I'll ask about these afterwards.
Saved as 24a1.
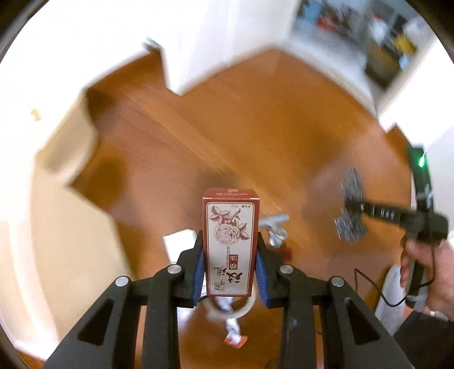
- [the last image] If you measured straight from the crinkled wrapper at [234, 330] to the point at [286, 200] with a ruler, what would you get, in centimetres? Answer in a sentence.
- The distance is about 31.0 cm.
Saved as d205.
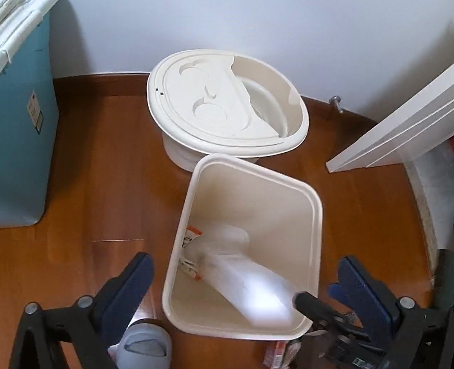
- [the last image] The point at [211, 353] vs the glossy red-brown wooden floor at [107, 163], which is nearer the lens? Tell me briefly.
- The point at [211, 353].
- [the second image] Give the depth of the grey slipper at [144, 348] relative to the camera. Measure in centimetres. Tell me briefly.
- Approximately 32.0 cm.
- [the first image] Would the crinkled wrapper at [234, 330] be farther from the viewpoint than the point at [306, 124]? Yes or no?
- No.
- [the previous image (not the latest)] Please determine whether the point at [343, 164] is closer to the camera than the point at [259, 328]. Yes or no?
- No.
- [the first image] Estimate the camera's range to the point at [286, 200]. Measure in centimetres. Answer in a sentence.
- It's 39.6 cm away.
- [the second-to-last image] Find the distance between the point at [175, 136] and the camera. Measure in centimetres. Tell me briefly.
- Maybe 44.1 cm.
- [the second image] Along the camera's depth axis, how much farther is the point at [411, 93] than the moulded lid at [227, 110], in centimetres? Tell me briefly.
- About 26.4 cm further away.
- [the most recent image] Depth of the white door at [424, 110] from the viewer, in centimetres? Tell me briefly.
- Somewhere near 38.4 cm.
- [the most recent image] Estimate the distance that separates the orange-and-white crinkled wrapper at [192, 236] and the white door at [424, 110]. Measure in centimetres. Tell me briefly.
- Approximately 66.7 cm.
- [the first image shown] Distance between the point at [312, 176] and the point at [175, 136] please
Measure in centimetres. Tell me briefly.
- Best guess: 38.5 cm.
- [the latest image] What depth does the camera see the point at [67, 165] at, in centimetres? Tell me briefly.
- About 45.2 cm.
